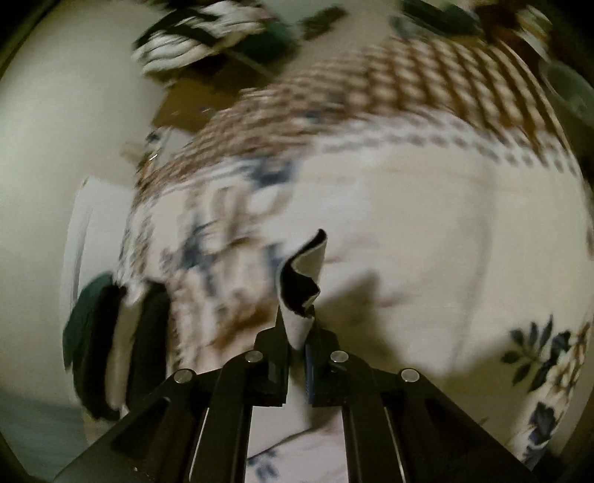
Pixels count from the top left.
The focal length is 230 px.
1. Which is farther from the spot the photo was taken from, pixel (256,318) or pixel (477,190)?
Pixel (256,318).
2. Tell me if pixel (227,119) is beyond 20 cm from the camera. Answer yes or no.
Yes.
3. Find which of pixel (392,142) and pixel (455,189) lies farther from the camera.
Pixel (392,142).
